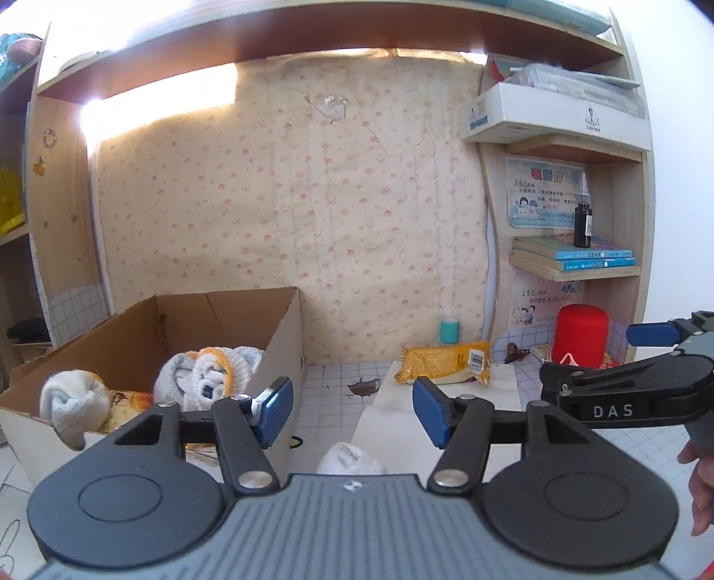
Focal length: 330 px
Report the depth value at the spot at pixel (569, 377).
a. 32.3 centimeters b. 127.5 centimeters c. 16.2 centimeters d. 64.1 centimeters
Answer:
c
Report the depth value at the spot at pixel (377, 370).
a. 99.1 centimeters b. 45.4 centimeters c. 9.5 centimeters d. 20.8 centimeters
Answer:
b
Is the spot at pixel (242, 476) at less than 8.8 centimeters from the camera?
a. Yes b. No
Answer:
a
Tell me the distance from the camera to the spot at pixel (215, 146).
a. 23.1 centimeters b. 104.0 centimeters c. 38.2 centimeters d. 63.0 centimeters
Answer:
c
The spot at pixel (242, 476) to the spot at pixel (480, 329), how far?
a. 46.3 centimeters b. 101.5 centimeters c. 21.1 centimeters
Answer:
a
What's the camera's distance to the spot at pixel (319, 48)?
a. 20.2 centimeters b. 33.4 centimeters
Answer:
b
